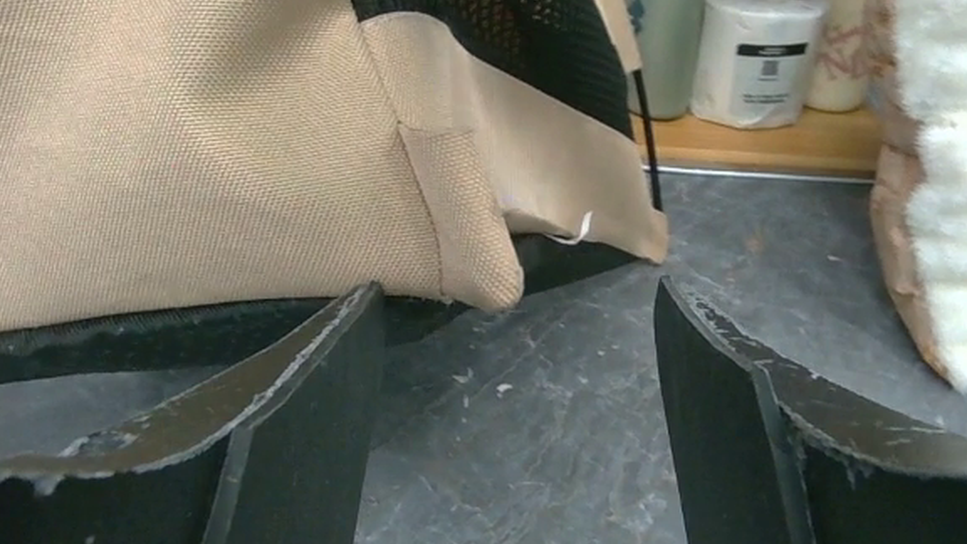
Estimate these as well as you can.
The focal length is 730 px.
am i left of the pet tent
no

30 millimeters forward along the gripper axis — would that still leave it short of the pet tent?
yes

